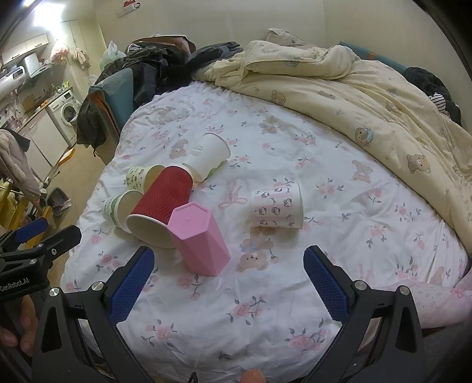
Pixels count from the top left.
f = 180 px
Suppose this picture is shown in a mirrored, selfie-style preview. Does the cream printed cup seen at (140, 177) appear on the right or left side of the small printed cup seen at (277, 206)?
Right.
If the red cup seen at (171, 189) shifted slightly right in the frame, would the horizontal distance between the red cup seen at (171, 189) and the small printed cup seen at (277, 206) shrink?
Yes.
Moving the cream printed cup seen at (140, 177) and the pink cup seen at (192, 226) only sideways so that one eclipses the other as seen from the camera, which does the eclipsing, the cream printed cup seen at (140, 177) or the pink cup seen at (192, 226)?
The pink cup.
